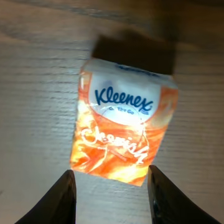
Getting the TCP in line with the Kleenex pack at [123, 121] takes 0.9 centimeters right and 2.0 centimeters up.
Ignoring sideways offset, the Kleenex pack at [123, 121] is ahead of the fingertips along the approach axis by 2.6 centimeters.
